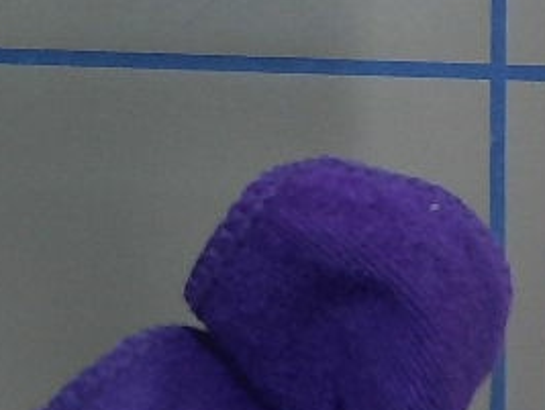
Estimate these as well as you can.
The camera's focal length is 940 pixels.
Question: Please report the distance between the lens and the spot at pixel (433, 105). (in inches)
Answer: 22.9 in

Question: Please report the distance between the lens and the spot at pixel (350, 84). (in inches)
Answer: 22.9 in

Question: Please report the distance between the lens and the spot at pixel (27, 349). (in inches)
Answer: 22.4 in

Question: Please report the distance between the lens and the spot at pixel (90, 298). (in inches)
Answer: 22.5 in

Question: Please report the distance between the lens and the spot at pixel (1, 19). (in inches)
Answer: 22.9 in

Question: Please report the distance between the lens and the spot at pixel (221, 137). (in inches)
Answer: 22.8 in

